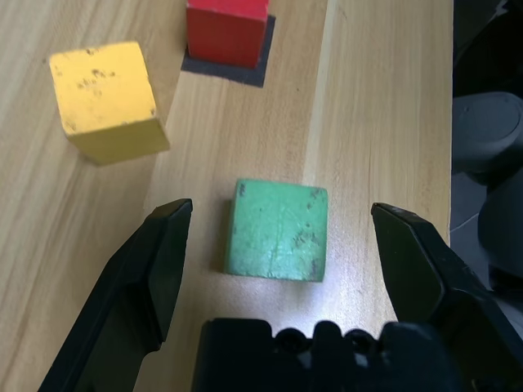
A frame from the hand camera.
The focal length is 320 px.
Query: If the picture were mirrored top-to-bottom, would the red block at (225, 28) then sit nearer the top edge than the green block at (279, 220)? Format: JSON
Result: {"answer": "no"}
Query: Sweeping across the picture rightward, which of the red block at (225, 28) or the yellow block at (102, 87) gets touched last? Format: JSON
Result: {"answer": "the red block"}
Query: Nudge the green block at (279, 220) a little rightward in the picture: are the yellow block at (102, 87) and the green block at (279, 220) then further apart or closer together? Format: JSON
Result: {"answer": "further apart"}
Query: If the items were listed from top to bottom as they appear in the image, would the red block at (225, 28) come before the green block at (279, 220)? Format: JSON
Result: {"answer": "yes"}
